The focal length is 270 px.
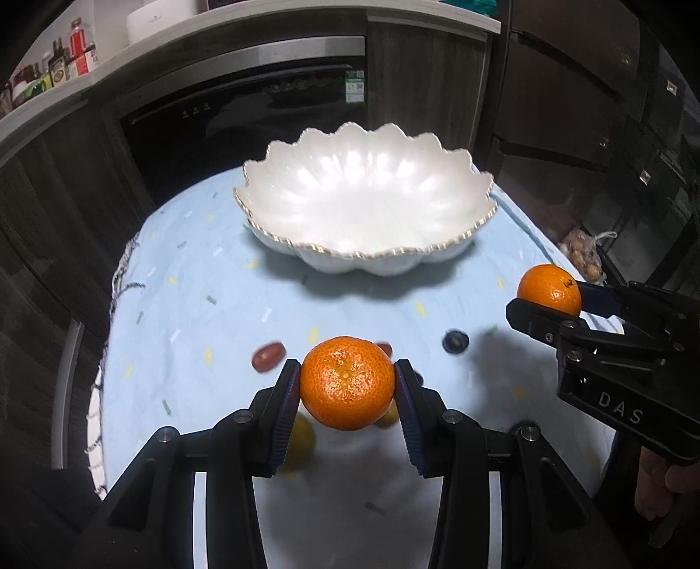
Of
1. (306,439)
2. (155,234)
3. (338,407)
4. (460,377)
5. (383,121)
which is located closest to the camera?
(338,407)

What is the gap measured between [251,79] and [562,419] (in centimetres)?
73.2

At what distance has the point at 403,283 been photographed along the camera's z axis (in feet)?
0.834

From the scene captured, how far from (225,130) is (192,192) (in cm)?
23.4

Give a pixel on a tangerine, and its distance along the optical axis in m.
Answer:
(347, 382), 0.102 m

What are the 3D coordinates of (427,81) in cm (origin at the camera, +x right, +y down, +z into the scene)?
(19.5, -52.6, 47.2)

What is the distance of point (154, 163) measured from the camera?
0.478 m

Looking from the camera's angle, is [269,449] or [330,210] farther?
[330,210]

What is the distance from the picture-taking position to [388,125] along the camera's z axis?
1.111 feet

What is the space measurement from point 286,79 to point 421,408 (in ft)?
2.068

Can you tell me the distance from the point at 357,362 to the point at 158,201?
75.0 cm

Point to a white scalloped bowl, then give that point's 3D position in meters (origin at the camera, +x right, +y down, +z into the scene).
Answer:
(362, 210), at (0.020, -0.106, 0.314)

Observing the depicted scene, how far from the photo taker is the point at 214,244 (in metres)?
0.296

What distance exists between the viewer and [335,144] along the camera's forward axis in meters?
0.350

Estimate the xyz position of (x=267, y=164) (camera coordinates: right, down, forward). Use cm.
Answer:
(-10.0, -16.9, 30.0)

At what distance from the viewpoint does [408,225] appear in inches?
11.64

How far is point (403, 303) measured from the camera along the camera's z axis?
0.240 meters

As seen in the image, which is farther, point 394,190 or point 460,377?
point 394,190

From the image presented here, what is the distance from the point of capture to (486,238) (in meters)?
0.286
